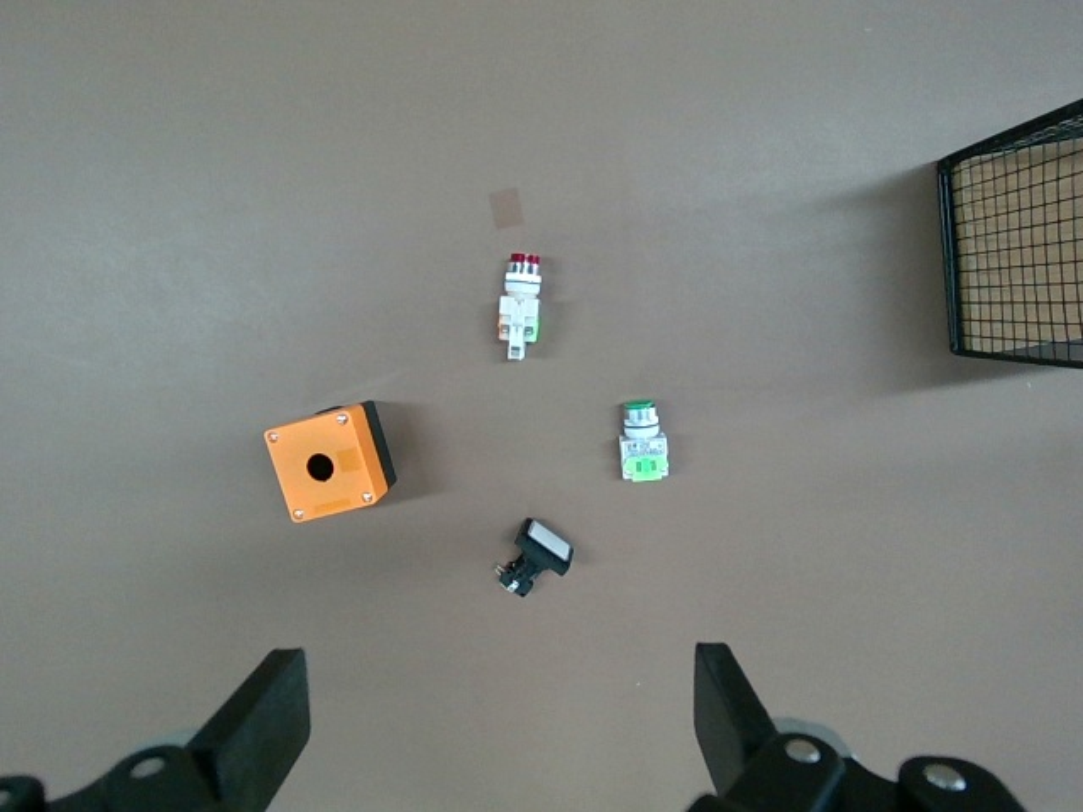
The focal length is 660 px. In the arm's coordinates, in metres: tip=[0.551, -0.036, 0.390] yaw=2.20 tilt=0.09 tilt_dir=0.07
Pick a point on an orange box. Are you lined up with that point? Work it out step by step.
Orange box: pixel (329, 457)
Spot straight below the gripper: (557, 409)
Offset right in the image ≈ -0.173 m
Offset up in the image ≈ -0.026 m
Image right, in the arm's axes = (cos(yaw), sin(yaw)) = (cos(2.20), sin(2.20)) = (-0.589, 0.808)
Image up, in the arm's axes = (-sin(yaw), cos(yaw)) = (-0.808, -0.589)
Move = offset right * image right + offset up * image up = -0.173 * (-0.589, 0.808) + (-0.026) * (-0.808, -0.589) = (0.123, -0.124) m
Target = tip + move = (0.551, -0.036) + (0.123, -0.124) = (0.674, -0.160) m
Length of the move = sqrt(0.123^2 + (-0.124)^2) = 0.175 m
Lined up (within 0.02 m)? 0.175 >= 0.02, so no
